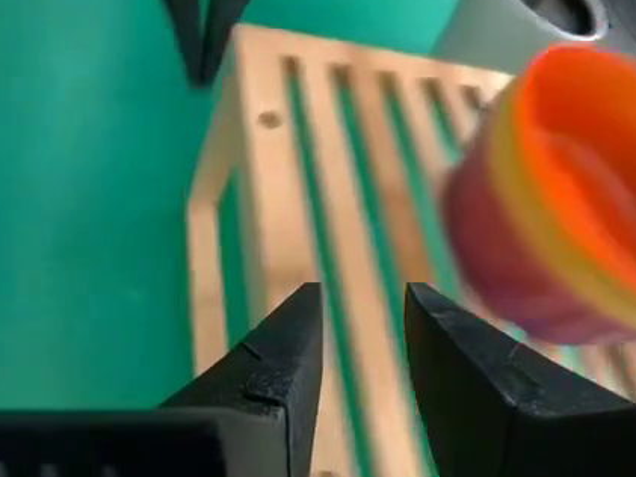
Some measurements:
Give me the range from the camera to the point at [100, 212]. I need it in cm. ~34.0 cm
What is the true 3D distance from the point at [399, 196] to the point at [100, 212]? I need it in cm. ~22.2 cm
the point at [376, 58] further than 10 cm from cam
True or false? True
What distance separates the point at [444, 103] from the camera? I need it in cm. ~25.9 cm
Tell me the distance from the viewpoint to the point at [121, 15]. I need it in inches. ~16.8 in
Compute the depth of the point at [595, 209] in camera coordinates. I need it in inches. ~8.7 in
